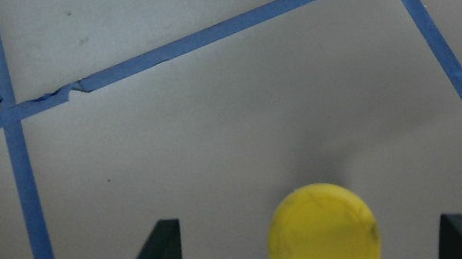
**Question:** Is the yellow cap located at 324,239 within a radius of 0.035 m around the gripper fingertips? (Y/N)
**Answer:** Y.

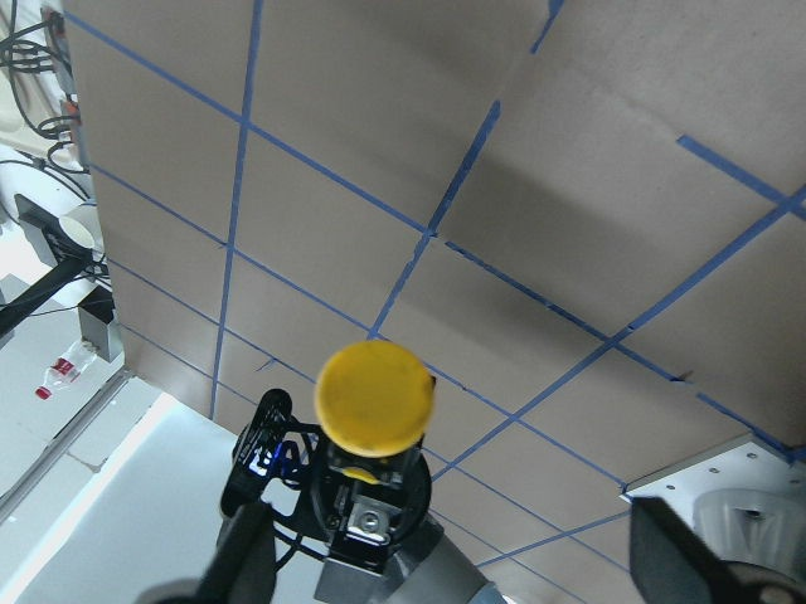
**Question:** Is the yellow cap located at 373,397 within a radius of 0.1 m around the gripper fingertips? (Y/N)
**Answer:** N.

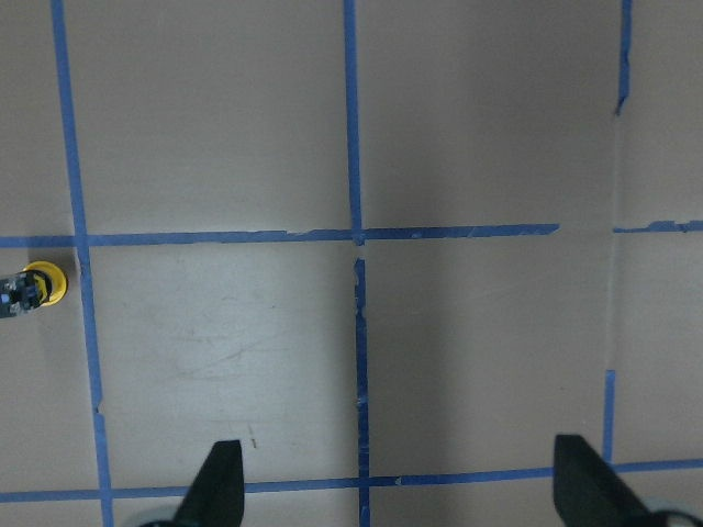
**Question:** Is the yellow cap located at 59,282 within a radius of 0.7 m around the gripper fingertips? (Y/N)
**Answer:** Y.

